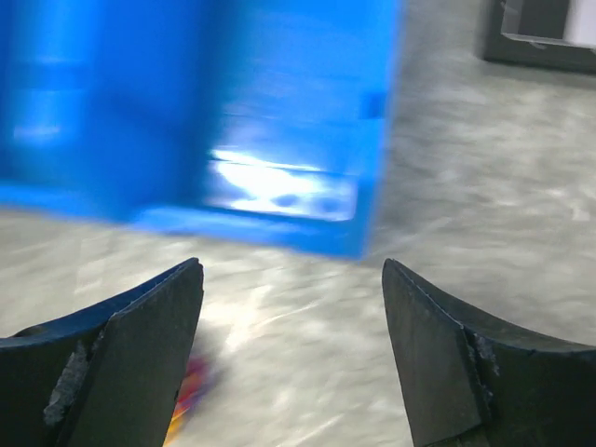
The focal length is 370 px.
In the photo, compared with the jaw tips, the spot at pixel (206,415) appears lower.
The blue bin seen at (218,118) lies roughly 164 millimeters from the fingertips.
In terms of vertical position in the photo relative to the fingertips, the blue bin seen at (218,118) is further up.
